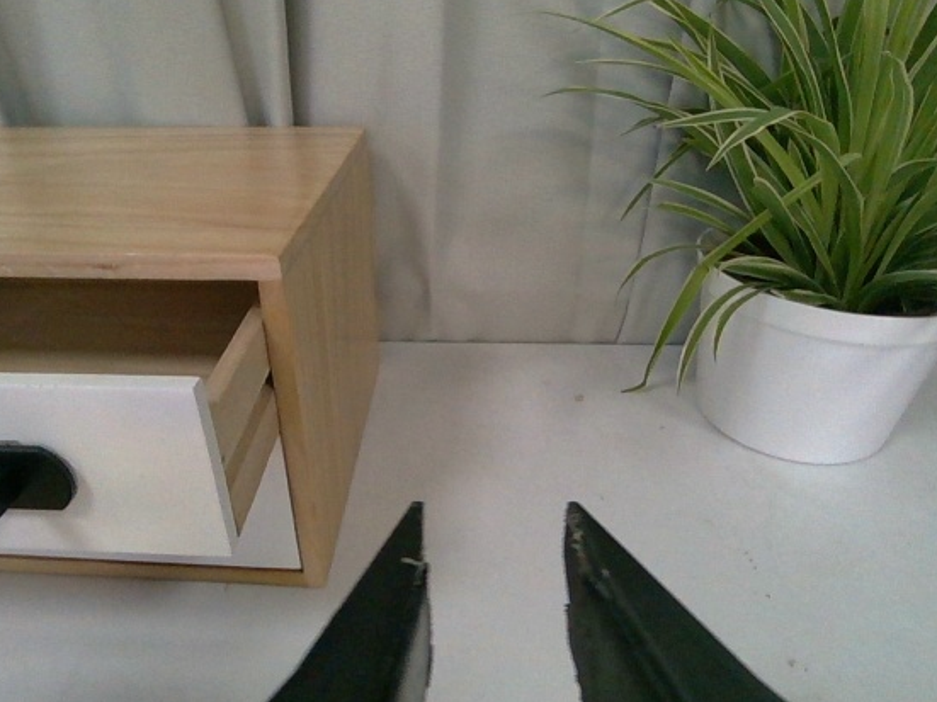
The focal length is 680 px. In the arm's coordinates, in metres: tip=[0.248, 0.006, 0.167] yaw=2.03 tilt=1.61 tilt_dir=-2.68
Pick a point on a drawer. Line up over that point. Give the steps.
Drawer: pixel (84, 459)
Spot straight below the gripper: below the image
Offset right in the image ≈ -0.131 m
Offset up in the image ≈ 0.117 m
Image right, in the arm's axes = (cos(yaw), sin(yaw)) = (cos(2.03), sin(2.03)) = (-0.443, 0.896)
Image up, in the arm's axes = (-sin(yaw), cos(yaw)) = (-0.896, -0.443)
Move = offset right × image right + offset up × image up = -0.131 × (-0.443, 0.896) + 0.117 × (-0.896, -0.443) = (-0.047, -0.169) m
New position = tip + move = (0.248, 0.006) + (-0.047, -0.169) = (0.201, -0.163) m
Length of the move = √((-0.047)² + (-0.169)²) = 0.175 m
Lined up before the move (within 0.02 m)? 0.175 ≥ 0.02, so no
